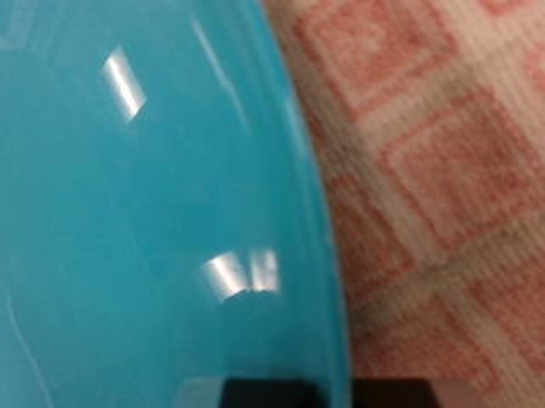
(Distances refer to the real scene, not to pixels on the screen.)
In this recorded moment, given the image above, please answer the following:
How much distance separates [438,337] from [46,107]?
0.073 m

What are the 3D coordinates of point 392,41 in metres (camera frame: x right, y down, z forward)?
(0.015, -0.022, 0.072)

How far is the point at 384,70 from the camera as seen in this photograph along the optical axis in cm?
7.3

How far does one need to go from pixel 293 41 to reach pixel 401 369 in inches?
2.06

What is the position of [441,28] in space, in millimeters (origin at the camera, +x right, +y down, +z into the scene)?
(21, -23, 69)

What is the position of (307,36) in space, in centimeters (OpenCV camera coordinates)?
(0.4, -2.5, 7.8)

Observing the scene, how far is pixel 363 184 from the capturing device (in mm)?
77

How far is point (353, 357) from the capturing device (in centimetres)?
8.2

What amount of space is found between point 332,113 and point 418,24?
0.017 m

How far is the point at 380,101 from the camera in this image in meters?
0.074

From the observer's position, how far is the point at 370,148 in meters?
0.075

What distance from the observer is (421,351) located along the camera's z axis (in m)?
0.078

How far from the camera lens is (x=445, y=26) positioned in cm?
6.9

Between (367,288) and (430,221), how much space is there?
1.4 centimetres

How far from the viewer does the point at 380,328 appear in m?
0.080

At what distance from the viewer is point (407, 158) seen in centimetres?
7.4
